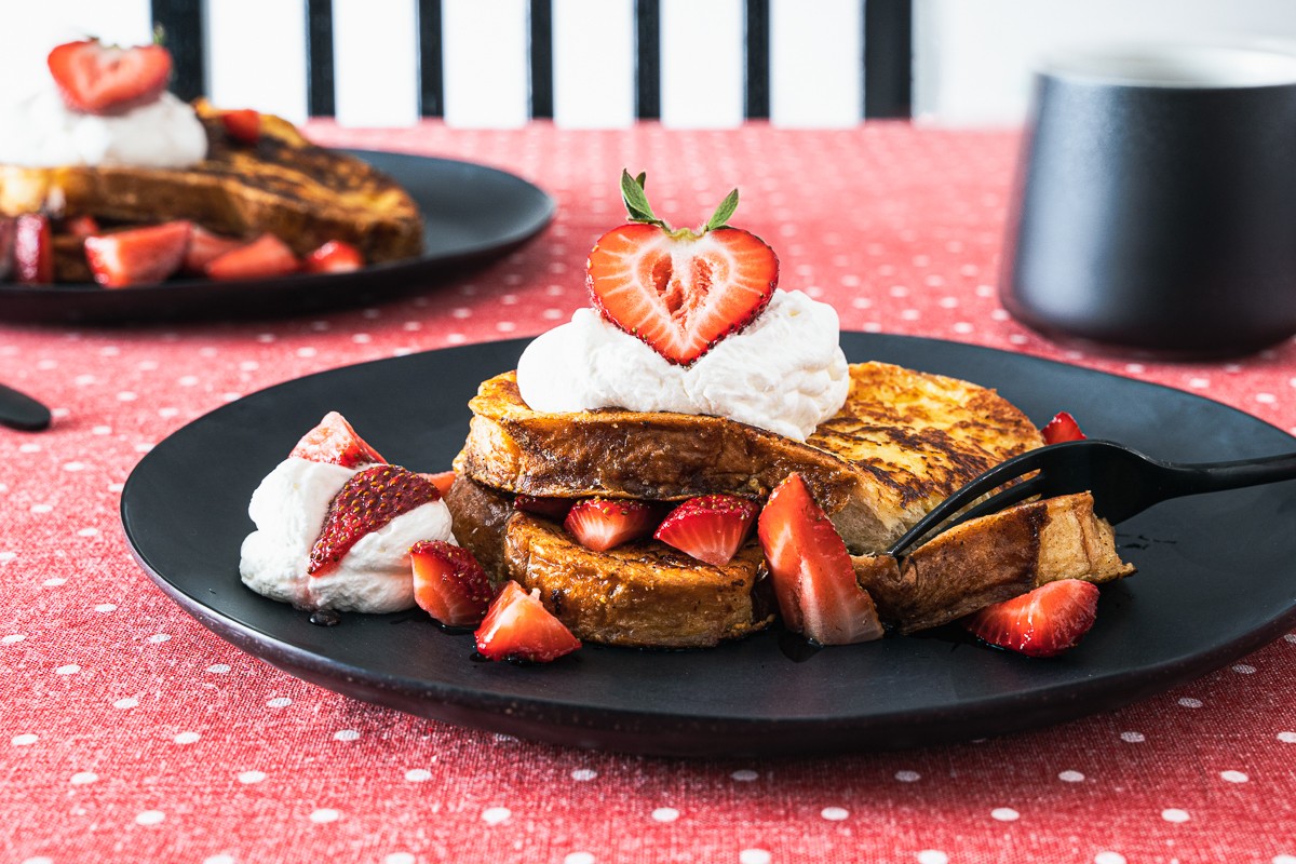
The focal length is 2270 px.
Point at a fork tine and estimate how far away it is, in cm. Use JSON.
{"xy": [970, 495], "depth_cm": 45.3}
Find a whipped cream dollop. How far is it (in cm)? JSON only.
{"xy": [714, 383], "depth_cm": 45.5}
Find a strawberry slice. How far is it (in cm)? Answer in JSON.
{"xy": [679, 278], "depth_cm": 45.8}
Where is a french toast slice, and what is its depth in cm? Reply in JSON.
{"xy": [730, 455], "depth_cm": 45.7}
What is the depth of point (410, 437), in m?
0.530
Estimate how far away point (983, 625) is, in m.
0.428
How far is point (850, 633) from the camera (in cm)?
42.6
